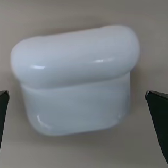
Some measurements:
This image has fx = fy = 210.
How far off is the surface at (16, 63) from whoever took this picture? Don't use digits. Eight centimetres.
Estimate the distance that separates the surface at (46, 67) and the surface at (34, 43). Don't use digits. One centimetre.
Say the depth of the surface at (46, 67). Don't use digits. Eight centimetres.
